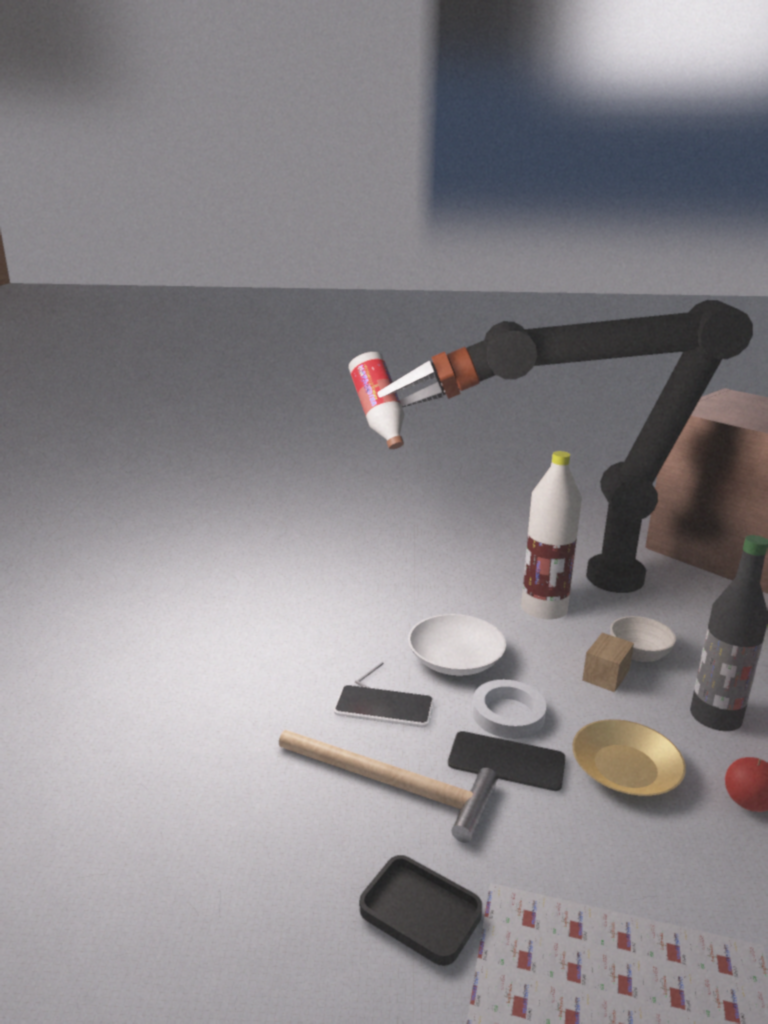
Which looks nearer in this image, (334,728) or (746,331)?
(334,728)

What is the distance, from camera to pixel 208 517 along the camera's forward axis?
71.90 inches

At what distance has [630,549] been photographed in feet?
4.944

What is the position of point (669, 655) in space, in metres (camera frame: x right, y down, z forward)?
(0.494, 0.248, 1.327)

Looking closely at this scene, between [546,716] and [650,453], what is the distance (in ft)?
1.799

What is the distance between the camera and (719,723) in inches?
45.05

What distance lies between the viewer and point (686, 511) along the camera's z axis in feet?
5.272

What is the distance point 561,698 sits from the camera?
1215mm

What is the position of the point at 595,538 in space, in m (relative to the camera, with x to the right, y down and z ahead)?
(0.482, 0.060, 1.747)

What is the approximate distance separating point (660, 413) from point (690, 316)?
0.176 metres

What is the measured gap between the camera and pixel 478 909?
849 millimetres

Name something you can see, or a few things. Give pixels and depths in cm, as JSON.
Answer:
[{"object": "bottle", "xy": [733, 644], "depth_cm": 109.0}, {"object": "hammer", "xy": [404, 780], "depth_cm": 101.9}]

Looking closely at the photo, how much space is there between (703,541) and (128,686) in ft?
3.796

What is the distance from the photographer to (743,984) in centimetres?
79.0

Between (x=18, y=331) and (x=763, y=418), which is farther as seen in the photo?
(x=18, y=331)

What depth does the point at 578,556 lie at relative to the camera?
166.4 centimetres

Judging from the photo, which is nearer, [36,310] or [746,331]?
[746,331]

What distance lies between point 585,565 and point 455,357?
549 mm
